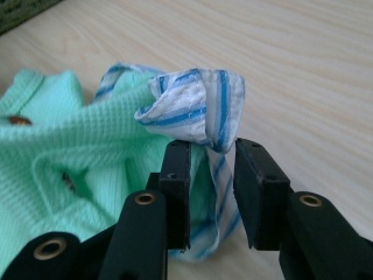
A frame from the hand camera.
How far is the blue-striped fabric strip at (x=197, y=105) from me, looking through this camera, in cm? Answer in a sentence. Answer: From the viewpoint of this photo, the blue-striped fabric strip at (x=197, y=105) is 9 cm away.
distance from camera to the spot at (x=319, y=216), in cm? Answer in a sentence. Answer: Along the camera's viewing axis, the spot at (x=319, y=216) is 6 cm out.
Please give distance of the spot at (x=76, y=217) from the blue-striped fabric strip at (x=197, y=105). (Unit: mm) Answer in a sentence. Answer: Measured in 3D, the distance from the spot at (x=76, y=217) to the blue-striped fabric strip at (x=197, y=105) is 65 mm.
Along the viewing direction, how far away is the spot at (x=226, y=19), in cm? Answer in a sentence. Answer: Looking through the camera, the spot at (x=226, y=19) is about 23 cm away.
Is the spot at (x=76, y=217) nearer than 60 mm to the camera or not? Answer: No
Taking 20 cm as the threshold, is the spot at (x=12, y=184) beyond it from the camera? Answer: No
